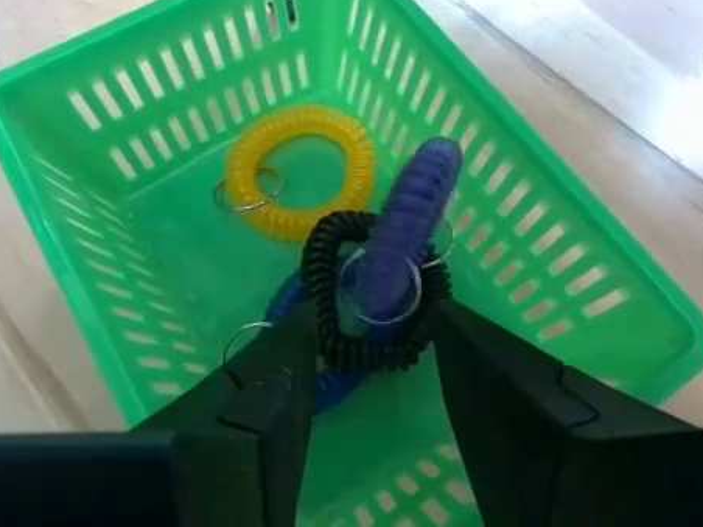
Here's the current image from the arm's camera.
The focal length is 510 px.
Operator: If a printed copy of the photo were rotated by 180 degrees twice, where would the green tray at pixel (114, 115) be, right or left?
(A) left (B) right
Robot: A
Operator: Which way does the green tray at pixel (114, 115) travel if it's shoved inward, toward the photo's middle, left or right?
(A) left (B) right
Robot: B
